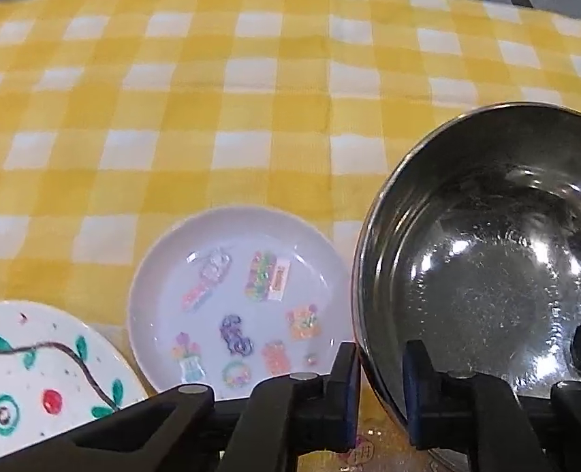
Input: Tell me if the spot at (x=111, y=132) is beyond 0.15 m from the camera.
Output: yep
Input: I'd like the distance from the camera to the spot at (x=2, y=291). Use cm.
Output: I'd say 22.7 cm.
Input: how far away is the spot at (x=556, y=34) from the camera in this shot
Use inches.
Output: Looks like 14.1 in.
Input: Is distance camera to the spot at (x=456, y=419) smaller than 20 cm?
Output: yep
